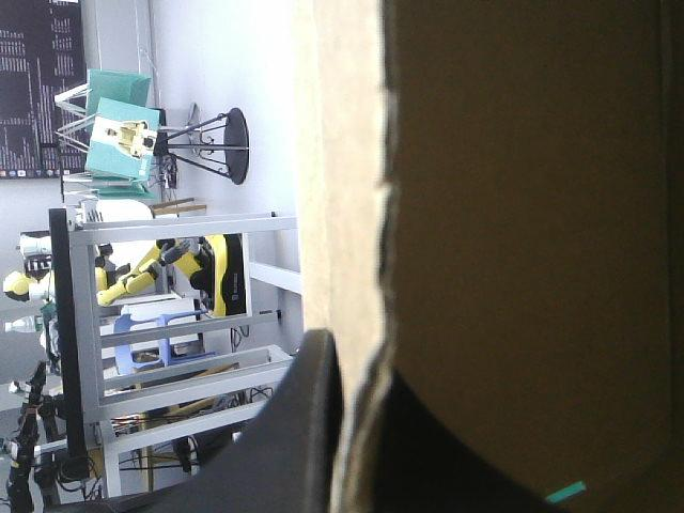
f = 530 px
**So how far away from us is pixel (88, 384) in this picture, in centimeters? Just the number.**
159.4

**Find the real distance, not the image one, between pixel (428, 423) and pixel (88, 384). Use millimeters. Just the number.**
1748

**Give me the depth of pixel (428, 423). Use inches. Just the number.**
3.1

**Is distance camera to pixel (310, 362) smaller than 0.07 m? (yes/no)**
No

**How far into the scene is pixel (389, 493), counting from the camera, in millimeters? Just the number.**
61

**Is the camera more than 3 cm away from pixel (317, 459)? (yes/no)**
Yes

